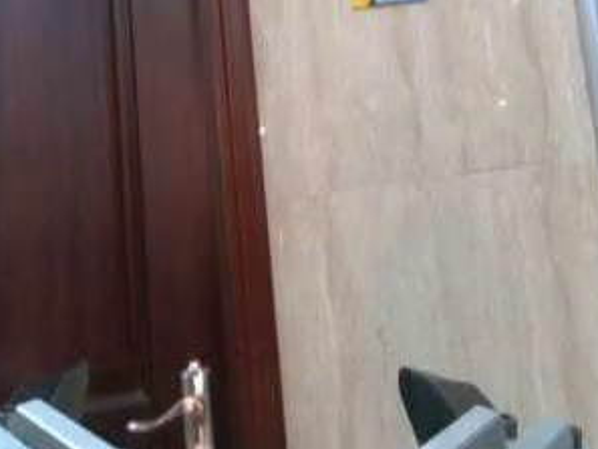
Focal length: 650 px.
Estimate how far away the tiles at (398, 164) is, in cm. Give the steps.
Physical span ≈ 48.6 cm
Opposite edges: (266, 184), (593, 135)
Apparent span = √((593 − 266)² + (184 − 135)²) = 331 px
Distance from the camera = focal length × physical span / apparent span = 650 × 48.6 / 331 = 95.4 cm
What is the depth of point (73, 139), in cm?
106.2
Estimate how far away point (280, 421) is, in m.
0.892
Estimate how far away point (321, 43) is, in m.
0.984
